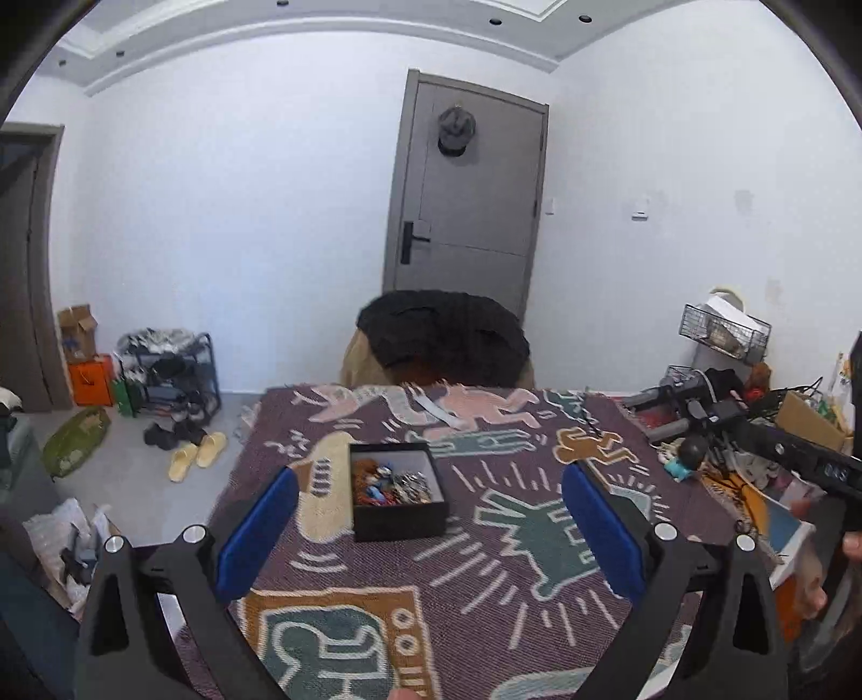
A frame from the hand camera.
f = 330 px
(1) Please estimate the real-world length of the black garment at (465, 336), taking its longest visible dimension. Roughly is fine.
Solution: Looks like 19 inches.
